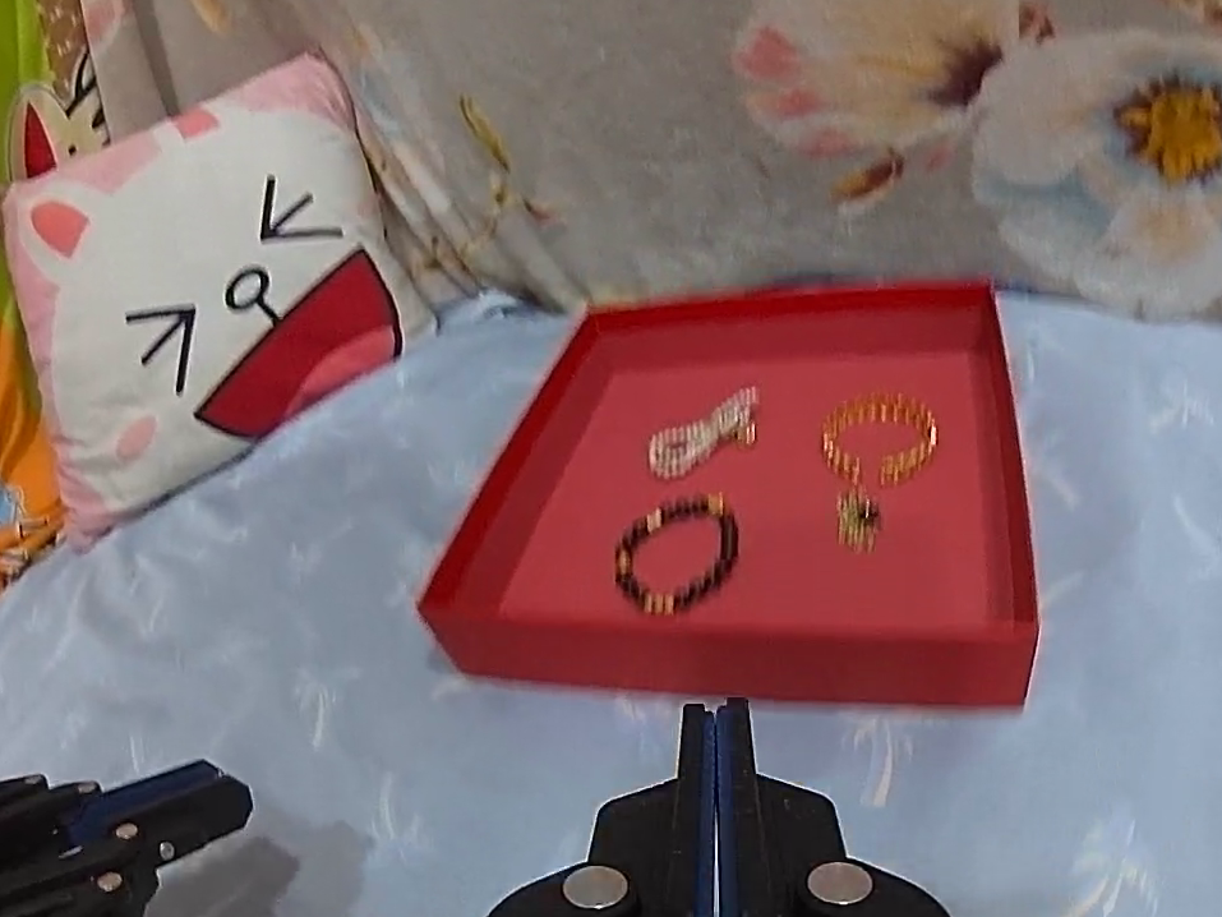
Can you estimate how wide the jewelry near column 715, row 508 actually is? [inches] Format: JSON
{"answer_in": 2.5}
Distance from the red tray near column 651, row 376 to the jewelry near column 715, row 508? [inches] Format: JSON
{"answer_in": 5.5}
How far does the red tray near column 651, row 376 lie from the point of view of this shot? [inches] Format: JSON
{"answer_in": 19.0}
